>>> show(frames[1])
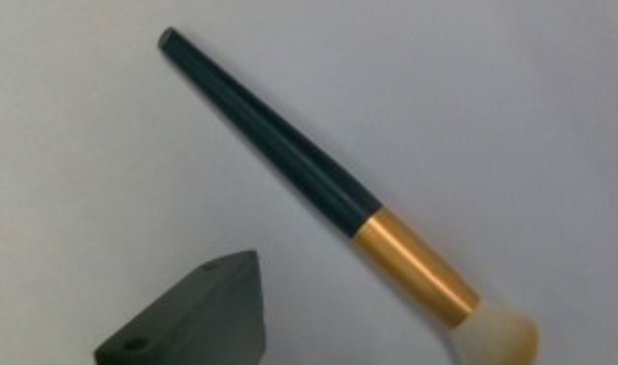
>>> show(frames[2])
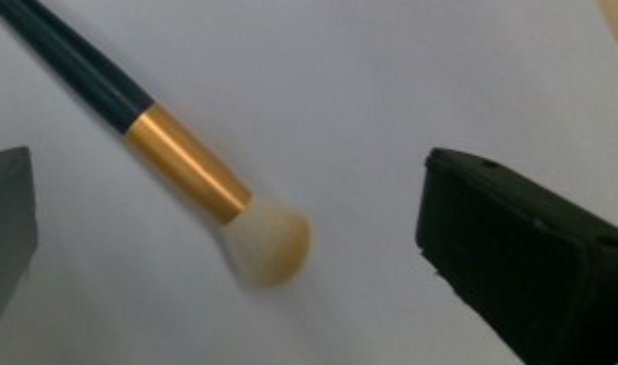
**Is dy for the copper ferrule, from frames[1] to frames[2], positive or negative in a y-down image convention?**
negative

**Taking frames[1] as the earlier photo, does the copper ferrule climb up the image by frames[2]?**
yes

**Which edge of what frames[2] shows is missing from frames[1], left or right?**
right

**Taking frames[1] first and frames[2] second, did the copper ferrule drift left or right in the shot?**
left

